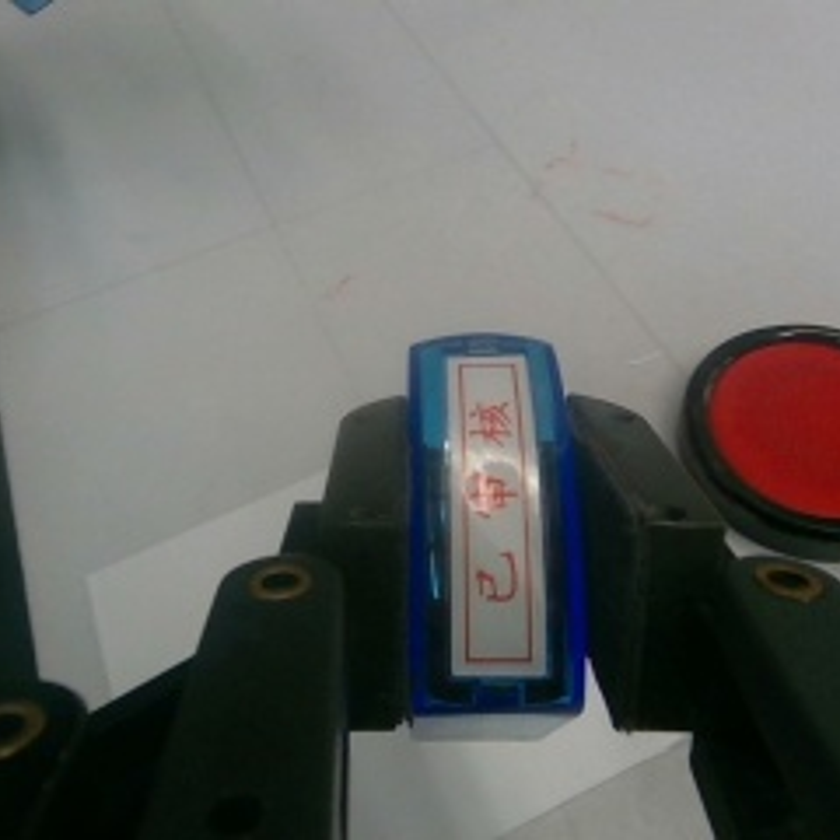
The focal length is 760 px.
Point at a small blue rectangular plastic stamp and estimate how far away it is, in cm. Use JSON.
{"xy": [495, 516], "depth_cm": 8.9}
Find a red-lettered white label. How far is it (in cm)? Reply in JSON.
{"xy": [498, 600], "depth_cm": 8.6}
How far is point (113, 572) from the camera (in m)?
0.211
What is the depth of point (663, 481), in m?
0.083
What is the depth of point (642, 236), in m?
0.260
